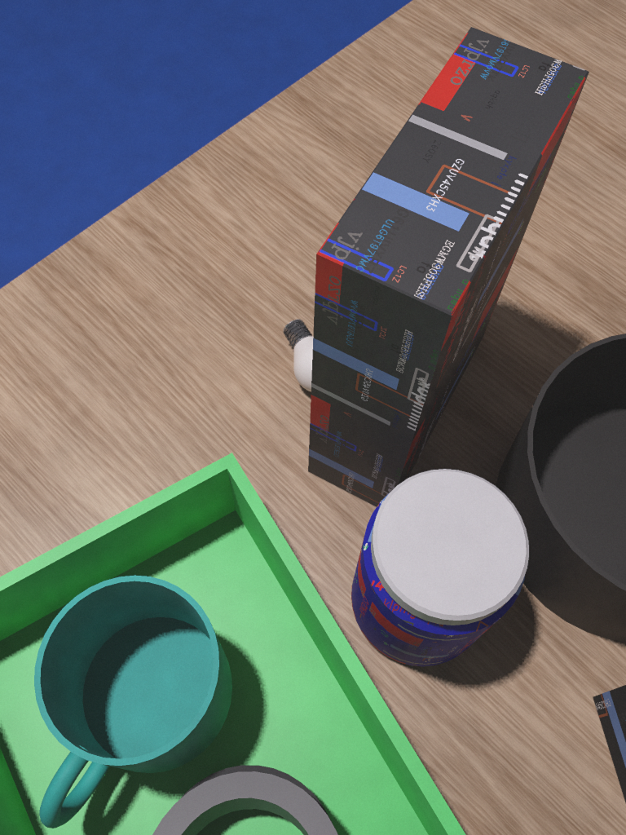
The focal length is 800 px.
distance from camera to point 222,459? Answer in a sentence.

Point 222,459 has a depth from the camera of 0.464 m.

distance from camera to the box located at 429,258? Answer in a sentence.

The box located at 429,258 has a depth from the camera of 0.328 m.

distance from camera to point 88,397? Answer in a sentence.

Point 88,397 has a depth from the camera of 0.564 m.

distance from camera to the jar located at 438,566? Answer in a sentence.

The jar located at 438,566 has a depth from the camera of 0.389 m.

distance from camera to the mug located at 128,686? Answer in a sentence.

The mug located at 128,686 has a depth from the camera of 0.474 m.

